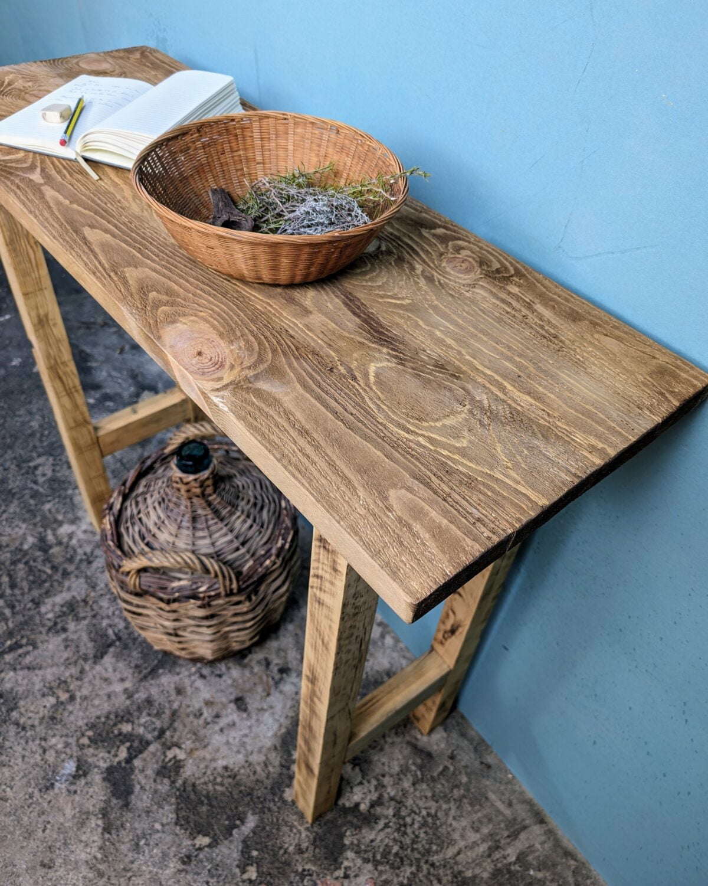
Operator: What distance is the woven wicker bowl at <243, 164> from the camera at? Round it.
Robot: Somewhere near 111 centimeters.
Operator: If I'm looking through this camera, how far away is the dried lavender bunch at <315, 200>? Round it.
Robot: Around 102 centimeters.
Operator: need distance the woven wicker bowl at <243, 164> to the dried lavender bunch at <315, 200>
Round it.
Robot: Roughly 13 centimeters.
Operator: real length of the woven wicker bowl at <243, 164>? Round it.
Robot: Somewhere around 30 centimeters.
